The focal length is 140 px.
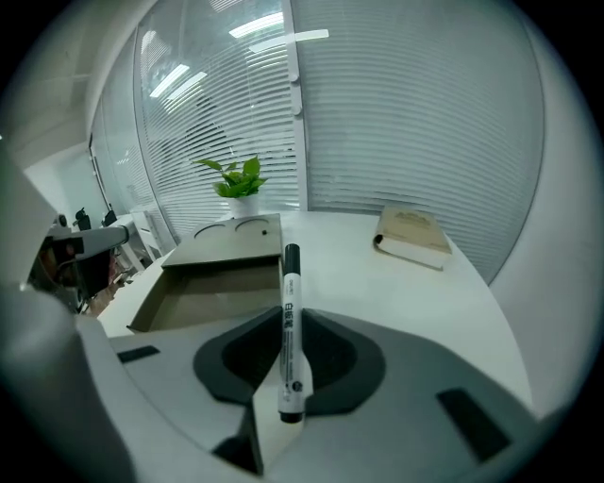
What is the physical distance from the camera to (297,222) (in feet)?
1.451

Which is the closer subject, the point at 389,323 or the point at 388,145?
the point at 389,323

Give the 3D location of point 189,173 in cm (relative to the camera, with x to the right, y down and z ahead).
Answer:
(-55.4, -34.3, 57.7)

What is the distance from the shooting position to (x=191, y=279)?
237 millimetres

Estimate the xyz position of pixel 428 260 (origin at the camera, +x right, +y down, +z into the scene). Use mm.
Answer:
(257, 40, 221)

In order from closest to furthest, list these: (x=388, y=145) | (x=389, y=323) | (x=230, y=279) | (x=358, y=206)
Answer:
(x=389, y=323), (x=230, y=279), (x=388, y=145), (x=358, y=206)

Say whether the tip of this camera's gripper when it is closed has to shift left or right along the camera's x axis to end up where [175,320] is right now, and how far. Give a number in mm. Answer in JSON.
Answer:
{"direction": "left", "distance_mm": 184}

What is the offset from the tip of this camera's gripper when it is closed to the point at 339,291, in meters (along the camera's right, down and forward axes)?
(0.071, 0.028, 0.105)

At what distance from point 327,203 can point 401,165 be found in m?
0.275

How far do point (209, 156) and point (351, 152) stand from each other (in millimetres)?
566

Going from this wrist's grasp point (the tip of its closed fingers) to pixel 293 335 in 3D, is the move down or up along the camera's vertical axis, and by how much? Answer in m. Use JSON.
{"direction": "down", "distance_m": 0.020}

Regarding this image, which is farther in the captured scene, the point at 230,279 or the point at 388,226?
the point at 388,226

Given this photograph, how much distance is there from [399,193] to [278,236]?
421 millimetres

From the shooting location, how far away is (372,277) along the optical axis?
0.227 metres

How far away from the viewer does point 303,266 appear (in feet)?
0.884

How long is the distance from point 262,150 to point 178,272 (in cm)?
45.4

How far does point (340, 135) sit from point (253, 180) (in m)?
0.299

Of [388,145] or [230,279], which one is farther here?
[388,145]

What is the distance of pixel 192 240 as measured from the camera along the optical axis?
0.284 m

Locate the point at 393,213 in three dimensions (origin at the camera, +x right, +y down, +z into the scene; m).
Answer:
(0.262, -0.075, 0.349)

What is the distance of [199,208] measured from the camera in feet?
2.240

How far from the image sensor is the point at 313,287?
0.738 ft

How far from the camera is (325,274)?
0.813 feet

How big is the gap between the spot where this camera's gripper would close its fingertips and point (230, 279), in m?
0.173

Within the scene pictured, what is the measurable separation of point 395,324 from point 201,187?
848 mm

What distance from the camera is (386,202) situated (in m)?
0.429

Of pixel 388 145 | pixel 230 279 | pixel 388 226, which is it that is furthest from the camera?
pixel 388 145
